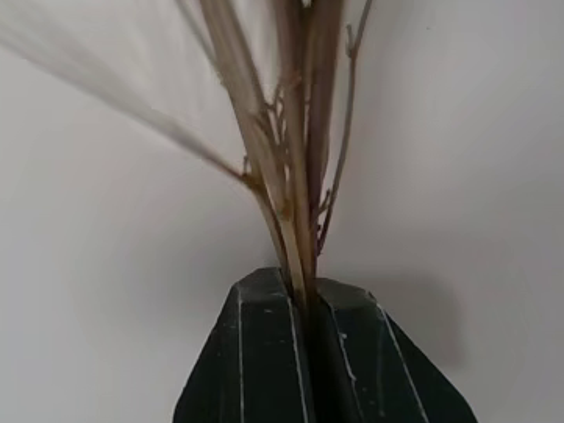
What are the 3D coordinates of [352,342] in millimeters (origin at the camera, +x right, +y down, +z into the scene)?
(8, 16, 73)

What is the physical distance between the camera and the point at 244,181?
0.101 m

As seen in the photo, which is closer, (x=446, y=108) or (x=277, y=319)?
(x=277, y=319)

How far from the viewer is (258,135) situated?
90 mm

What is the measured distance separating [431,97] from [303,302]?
4.0 centimetres

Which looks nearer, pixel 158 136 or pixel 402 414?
pixel 402 414

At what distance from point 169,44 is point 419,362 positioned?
61 millimetres

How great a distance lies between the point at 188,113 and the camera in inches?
3.94

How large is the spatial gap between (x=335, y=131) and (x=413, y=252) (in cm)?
2.4

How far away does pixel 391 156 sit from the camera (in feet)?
0.335

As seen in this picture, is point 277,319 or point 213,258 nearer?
point 277,319

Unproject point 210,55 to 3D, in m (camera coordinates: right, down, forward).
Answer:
(-0.011, -0.024, 0.096)

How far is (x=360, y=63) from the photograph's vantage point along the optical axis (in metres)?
0.098

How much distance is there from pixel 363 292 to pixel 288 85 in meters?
0.032

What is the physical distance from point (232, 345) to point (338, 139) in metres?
0.044

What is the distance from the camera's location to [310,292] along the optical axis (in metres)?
0.086

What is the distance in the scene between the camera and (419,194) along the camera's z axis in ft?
0.339

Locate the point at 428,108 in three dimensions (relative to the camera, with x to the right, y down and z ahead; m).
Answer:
(0.024, -0.017, 0.101)

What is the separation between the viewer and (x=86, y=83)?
0.326 feet

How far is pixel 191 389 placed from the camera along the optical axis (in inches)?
2.63
